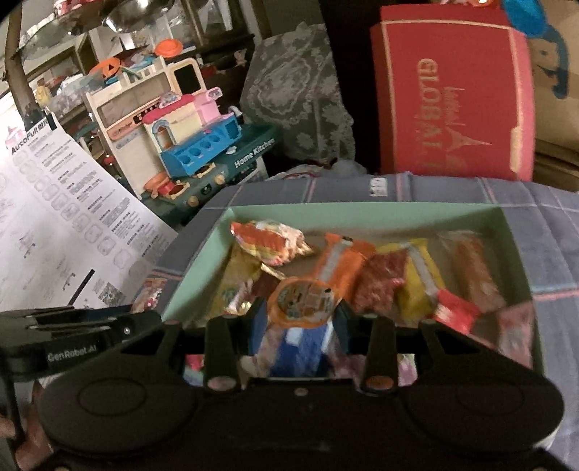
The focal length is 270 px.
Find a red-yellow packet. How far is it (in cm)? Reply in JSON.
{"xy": [344, 255], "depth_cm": 31.3}
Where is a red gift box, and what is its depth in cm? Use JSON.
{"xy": [453, 67], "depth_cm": 37.4}
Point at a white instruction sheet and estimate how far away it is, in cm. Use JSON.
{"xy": [79, 242], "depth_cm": 42.3}
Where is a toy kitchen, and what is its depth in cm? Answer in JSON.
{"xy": [173, 146], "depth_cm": 73.6}
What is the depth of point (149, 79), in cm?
65.8
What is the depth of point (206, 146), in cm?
80.4
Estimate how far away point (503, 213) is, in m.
0.253
